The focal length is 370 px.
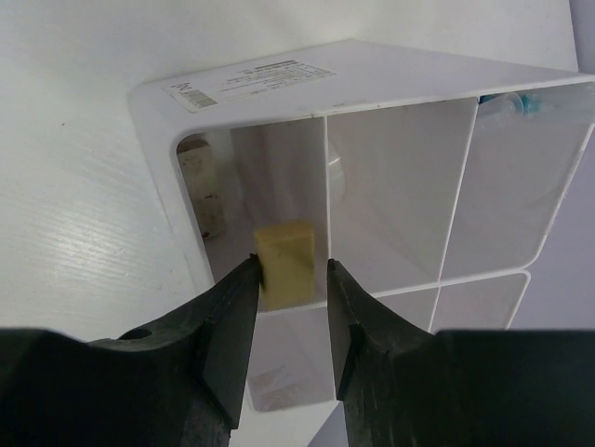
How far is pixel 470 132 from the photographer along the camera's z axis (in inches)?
5.30

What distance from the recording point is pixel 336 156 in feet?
0.688

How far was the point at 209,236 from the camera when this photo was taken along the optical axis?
21.0 centimetres

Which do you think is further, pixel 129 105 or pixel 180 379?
pixel 129 105

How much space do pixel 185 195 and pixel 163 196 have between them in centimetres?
7.1

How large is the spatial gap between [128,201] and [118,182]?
0.040 ft

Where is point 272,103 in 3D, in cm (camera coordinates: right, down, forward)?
(-1.1, -4.1, 12.7)

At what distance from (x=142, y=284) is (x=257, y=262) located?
10.9 cm

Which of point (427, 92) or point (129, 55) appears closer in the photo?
point (427, 92)

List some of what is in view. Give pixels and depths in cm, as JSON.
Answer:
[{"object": "pale eraser", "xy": [203, 191], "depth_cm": 19.4}, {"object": "white four-compartment container", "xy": [233, 84], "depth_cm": 15.3}, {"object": "yellow eraser", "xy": [286, 250], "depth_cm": 14.2}]

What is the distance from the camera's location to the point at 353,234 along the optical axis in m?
0.207

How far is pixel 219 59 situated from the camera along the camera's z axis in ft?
0.596

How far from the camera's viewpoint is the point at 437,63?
0.163 m

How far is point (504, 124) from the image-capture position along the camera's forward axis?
169mm

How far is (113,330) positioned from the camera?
8.74 inches

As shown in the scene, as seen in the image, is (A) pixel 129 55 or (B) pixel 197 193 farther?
(B) pixel 197 193

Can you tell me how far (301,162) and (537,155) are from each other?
10.7 centimetres

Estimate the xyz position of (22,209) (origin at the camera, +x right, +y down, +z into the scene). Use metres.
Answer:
(-0.128, -0.005, 0.164)
